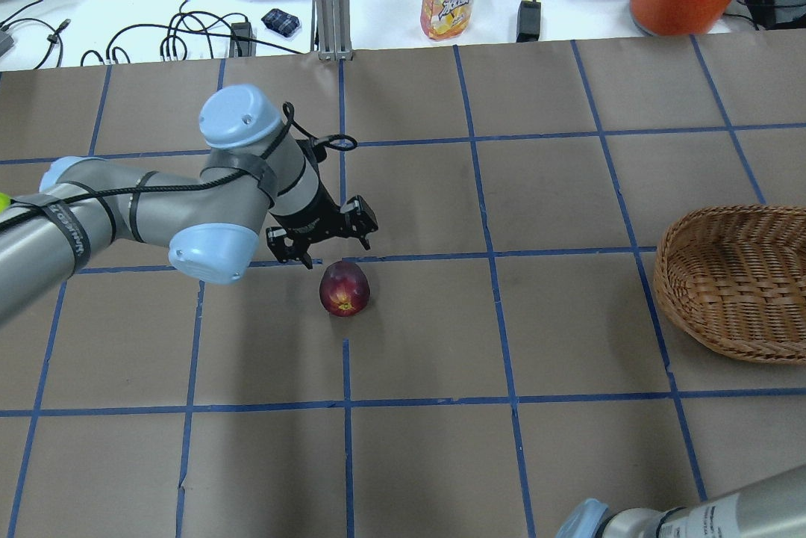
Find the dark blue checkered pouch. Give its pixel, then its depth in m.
(285, 24), 1.208 m
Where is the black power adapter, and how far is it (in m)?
(248, 48), 1.171 m
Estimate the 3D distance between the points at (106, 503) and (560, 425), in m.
0.662
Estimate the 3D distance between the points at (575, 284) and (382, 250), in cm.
31.6
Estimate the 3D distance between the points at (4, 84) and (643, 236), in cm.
127.4
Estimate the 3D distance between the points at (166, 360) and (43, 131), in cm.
56.4
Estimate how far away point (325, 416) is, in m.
0.778
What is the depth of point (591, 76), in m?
1.017
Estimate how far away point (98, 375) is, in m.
0.828
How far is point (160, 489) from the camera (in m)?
0.748
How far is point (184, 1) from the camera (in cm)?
128.4
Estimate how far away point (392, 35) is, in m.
1.203
